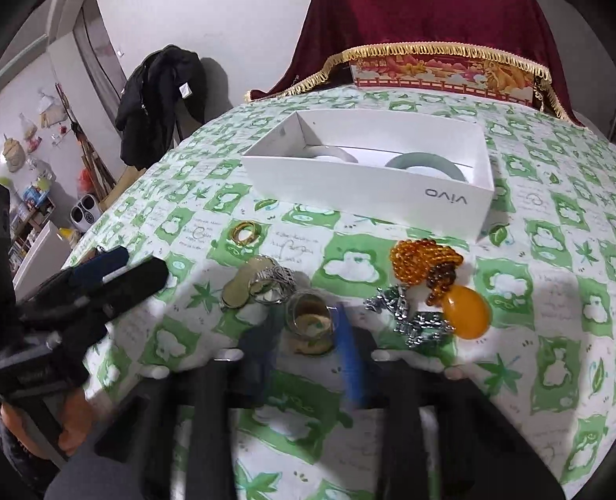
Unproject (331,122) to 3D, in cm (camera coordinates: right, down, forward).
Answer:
(2.4, -12.9, 22.1)

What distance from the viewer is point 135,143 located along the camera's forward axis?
763 millimetres

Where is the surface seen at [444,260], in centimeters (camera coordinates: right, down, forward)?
(6.7, 0.5, 10.5)

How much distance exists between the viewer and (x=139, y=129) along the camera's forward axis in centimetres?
72.7

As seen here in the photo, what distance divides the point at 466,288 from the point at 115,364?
0.25 meters

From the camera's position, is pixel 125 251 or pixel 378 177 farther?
pixel 125 251

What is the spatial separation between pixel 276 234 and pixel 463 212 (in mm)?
129

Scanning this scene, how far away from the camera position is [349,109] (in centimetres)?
19.9

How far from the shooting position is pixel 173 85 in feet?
2.24

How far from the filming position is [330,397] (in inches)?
3.95

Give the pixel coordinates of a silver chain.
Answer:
(413,328)

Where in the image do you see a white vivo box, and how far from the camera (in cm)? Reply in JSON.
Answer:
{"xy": [370, 181], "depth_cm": 14.4}

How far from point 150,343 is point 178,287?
0.05 metres

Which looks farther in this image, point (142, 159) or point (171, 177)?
point (142, 159)

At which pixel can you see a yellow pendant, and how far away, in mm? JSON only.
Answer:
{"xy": [467, 313], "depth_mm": 97}

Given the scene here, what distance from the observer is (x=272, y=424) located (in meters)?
0.10

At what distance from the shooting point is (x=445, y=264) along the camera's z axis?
4.10 inches

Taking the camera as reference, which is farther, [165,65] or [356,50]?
[165,65]

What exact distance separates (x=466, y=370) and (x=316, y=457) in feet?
0.27

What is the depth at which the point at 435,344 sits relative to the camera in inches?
4.03
